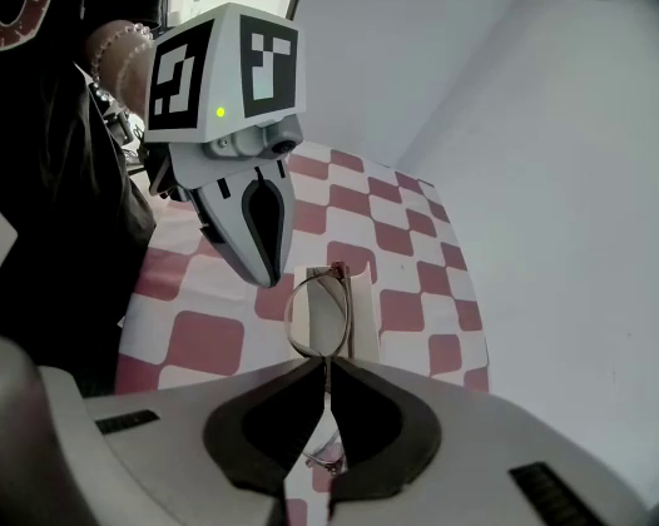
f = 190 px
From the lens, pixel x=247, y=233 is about 13.4 cm away.
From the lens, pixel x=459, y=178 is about 91.5 cm away.
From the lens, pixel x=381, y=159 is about 141.0 cm away.
